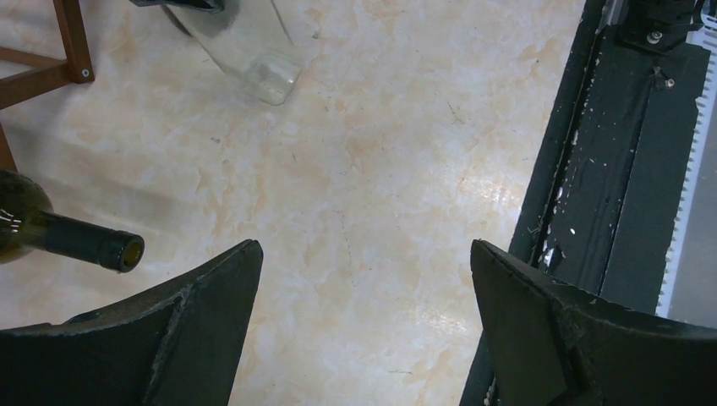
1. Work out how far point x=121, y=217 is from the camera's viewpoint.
351mm from the camera.
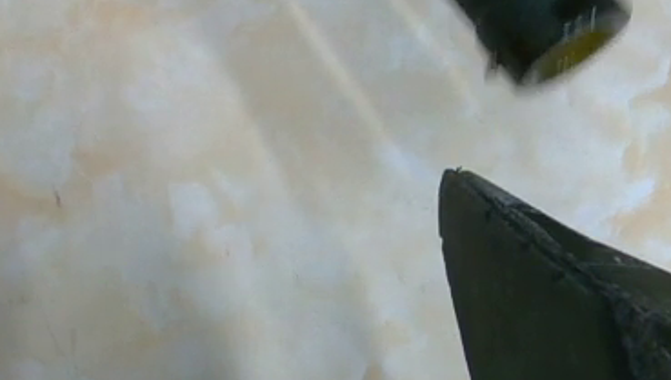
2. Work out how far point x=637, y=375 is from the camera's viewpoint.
90mm from the camera.
